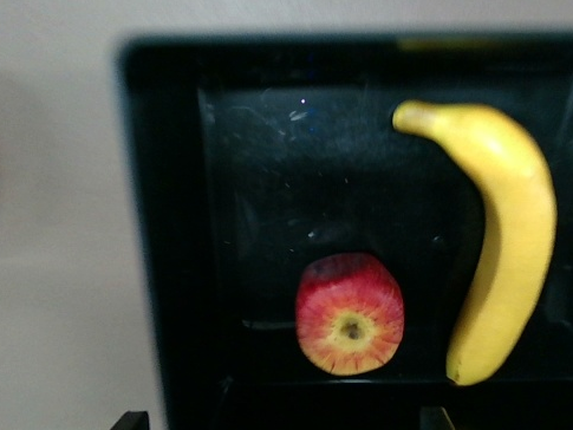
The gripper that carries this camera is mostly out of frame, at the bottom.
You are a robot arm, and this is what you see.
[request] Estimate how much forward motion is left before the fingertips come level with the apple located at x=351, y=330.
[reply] 3.9 in
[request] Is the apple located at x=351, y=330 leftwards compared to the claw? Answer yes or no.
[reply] No
